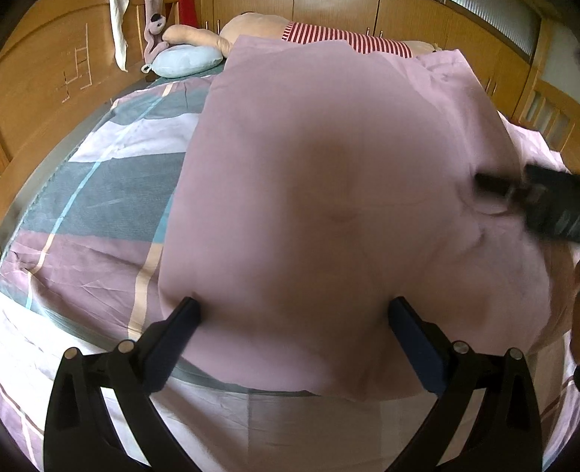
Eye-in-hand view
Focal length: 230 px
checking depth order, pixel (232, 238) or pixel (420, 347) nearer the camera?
Pixel (420, 347) is closer to the camera.
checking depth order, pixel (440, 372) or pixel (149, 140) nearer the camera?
Pixel (440, 372) is closer to the camera.
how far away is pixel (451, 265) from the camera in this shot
Close to 11.4 cm.
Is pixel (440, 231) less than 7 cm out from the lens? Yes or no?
No.
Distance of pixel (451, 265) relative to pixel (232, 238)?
About 12.8 cm apart.
